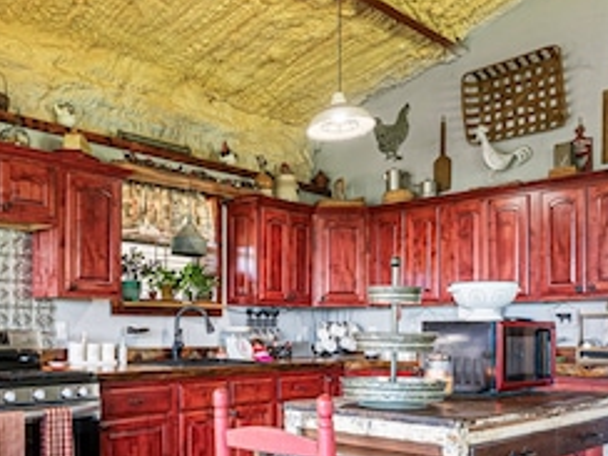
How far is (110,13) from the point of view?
5.14 m

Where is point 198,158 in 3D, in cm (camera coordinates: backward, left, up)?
(-601, 88, 54)

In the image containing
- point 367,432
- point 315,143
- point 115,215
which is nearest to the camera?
point 367,432

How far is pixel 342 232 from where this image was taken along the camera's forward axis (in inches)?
262

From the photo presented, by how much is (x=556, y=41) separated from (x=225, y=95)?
267 centimetres

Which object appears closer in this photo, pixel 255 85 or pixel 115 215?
pixel 115 215

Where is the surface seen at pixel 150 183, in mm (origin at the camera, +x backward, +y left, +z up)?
(-5479, 1161, 315)

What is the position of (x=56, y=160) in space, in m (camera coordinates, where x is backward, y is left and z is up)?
(-4.56, 1.57, 0.41)

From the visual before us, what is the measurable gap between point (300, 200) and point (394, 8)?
1727mm

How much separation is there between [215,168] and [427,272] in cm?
197

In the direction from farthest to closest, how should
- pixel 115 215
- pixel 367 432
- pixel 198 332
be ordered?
pixel 198 332, pixel 115 215, pixel 367 432

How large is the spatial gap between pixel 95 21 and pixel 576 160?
3.60 metres

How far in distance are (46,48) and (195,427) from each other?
2772mm

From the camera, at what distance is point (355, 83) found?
7.01 meters

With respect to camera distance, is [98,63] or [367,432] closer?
[367,432]

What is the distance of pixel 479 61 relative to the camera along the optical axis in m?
6.65

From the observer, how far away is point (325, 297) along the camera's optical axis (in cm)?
652

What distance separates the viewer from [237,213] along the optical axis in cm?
608

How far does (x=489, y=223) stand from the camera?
594 centimetres

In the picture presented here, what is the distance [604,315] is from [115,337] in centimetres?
356

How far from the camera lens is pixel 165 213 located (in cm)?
568

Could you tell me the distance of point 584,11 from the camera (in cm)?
614
